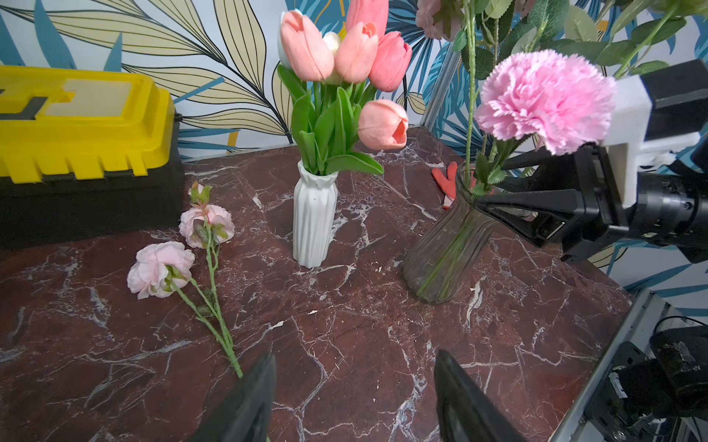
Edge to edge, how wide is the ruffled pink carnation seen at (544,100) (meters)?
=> Around 0.048 m across.
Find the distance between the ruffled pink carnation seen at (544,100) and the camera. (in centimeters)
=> Somewhere near 14.7 cm.
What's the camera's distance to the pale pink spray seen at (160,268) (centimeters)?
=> I'd say 32.6 cm.
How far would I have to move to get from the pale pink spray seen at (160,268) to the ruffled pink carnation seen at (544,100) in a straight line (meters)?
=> Approximately 0.428 m.
